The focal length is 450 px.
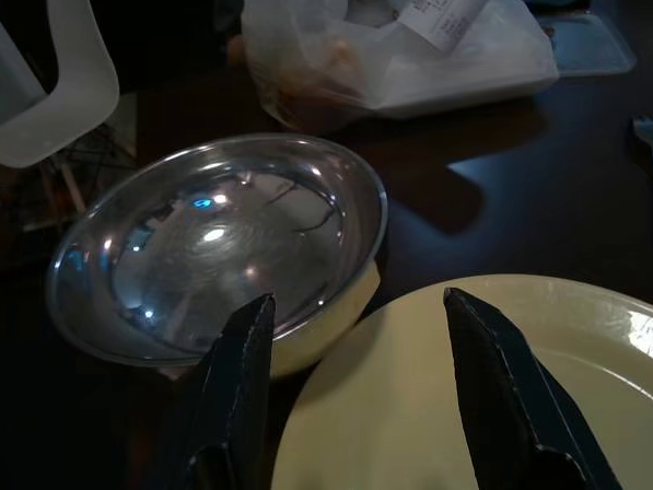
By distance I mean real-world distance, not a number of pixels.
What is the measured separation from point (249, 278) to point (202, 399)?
6.14 inches

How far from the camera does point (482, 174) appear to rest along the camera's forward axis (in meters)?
0.34

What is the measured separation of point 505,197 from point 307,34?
21.2 cm

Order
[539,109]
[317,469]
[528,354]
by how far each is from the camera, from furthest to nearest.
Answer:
[539,109], [317,469], [528,354]

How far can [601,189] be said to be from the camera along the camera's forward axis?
30.5cm

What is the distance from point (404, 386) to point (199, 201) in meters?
0.15

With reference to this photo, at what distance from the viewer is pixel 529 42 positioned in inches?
15.11

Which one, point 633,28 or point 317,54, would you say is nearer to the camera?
point 317,54

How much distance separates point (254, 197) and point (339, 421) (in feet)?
0.44

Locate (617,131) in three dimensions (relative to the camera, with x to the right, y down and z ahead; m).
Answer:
(0.228, -0.089, 0.352)

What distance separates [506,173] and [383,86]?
0.407 feet

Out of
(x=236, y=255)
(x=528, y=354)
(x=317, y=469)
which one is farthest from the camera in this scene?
(x=236, y=255)

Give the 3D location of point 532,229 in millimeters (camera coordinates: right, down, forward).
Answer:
(132, -10, 287)

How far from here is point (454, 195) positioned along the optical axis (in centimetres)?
32.4

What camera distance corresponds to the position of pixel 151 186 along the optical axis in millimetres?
265

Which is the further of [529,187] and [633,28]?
[633,28]

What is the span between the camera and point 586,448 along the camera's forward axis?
6.5 centimetres

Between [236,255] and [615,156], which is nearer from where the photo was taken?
[236,255]

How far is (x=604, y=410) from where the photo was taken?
7.70 inches

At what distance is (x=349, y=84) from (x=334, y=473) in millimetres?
293

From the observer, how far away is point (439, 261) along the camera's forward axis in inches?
10.98

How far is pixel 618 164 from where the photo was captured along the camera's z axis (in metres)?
0.32

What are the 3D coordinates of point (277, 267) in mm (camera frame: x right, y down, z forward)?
(-25, 12, 230)
